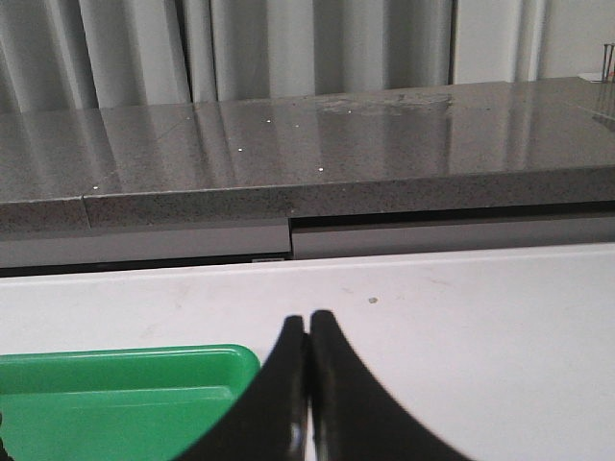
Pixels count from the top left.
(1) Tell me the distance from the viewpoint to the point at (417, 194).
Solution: around 52 centimeters
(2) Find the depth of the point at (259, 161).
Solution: around 61 centimeters
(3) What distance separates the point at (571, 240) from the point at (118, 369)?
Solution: around 50 centimeters
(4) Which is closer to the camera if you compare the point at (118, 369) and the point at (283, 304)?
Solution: the point at (118, 369)
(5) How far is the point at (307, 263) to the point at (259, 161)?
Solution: around 15 centimeters
